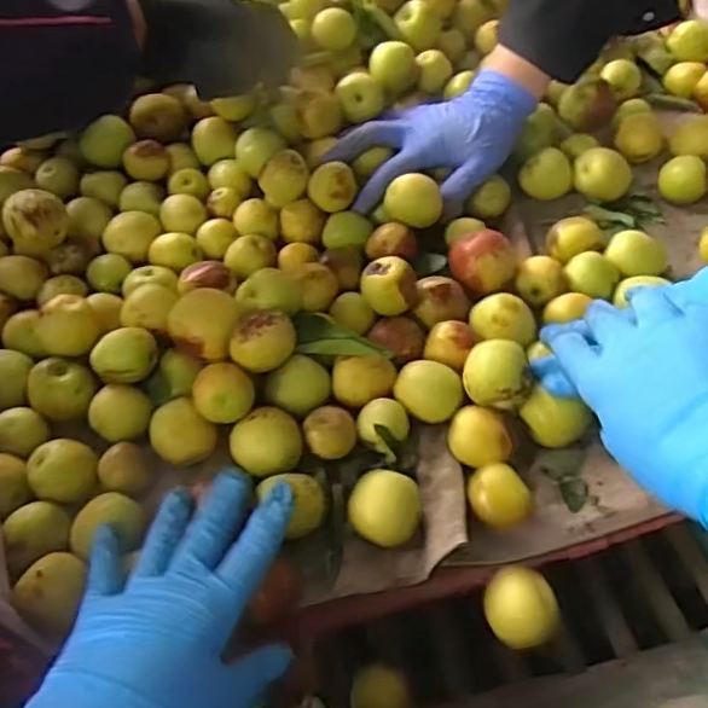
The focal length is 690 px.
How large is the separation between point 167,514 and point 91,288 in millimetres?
196

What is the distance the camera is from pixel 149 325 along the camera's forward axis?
16.37 inches

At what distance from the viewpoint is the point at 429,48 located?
57.2cm

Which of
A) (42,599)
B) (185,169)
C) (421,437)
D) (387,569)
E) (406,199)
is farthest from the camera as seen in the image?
(185,169)

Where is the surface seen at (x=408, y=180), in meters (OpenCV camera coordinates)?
(0.039, -0.122, 0.481)

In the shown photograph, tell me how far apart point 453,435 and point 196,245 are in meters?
0.236

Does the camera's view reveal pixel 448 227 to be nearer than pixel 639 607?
No

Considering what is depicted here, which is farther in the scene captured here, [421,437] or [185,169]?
[185,169]

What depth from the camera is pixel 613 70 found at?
1.987 ft

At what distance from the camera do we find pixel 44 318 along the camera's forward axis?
0.414 meters

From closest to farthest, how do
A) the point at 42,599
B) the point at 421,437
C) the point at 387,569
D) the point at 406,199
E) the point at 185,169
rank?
1. the point at 42,599
2. the point at 387,569
3. the point at 421,437
4. the point at 406,199
5. the point at 185,169

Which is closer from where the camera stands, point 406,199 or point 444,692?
point 444,692

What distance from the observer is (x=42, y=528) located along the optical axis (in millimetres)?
357

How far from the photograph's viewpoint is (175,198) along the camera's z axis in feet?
1.673

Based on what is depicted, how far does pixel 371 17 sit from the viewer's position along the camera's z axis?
1.899 ft

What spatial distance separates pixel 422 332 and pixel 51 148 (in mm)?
352

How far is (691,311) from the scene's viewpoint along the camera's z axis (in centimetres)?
33.8

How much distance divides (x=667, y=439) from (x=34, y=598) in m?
0.303

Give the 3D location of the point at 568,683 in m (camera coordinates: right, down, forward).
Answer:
(0.123, 0.189, 0.394)

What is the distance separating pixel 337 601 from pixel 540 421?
151 mm

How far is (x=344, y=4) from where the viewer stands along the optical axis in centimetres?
57.7

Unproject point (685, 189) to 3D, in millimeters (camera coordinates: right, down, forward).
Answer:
(252, -125, 521)

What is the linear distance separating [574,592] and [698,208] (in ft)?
1.003
